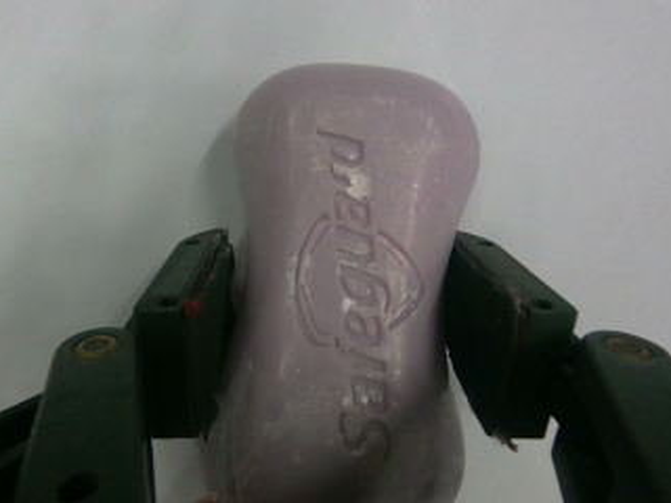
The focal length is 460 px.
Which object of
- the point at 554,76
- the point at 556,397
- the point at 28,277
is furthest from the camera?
the point at 554,76

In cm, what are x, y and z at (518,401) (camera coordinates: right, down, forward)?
(2.9, 2.4, 7.6)

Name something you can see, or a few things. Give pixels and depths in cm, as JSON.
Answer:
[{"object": "lilac soap bar", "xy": [351, 304], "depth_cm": 7.9}]

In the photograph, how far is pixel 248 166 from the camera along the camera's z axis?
87 mm

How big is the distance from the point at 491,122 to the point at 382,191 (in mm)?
56

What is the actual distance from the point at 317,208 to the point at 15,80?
9.6cm

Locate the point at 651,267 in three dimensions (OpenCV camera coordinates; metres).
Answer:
(0.079, 0.004, 0.121)

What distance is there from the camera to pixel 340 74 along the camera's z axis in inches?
3.49

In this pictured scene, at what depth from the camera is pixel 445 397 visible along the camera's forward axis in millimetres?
84

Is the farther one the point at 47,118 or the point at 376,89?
the point at 47,118

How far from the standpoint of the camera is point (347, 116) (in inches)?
3.36

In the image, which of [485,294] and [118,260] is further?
[118,260]

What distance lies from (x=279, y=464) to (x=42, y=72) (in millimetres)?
116

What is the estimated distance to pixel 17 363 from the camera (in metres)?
0.104

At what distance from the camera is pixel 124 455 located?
0.048 metres

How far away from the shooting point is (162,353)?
6.8 cm

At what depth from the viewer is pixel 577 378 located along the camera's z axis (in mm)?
68
